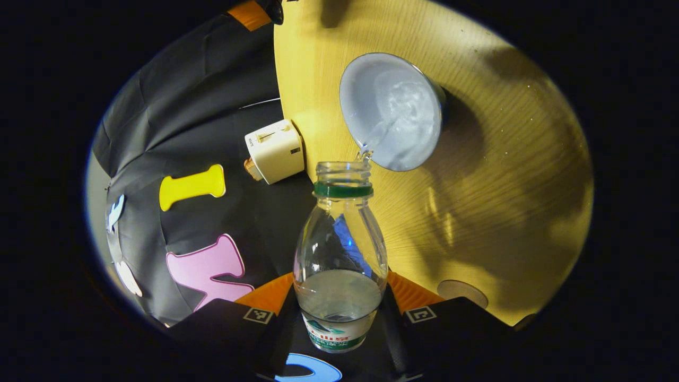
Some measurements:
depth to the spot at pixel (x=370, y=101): 8.5 centimetres.
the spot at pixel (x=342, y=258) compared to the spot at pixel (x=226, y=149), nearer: The spot at pixel (x=342, y=258).
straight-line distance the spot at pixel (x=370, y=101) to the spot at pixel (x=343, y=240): 9.1 centimetres.
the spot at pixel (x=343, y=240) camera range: 8.3 centimetres.
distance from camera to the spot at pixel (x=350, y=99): 9.2 centimetres.
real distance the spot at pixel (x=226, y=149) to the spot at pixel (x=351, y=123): 52.6 centimetres.
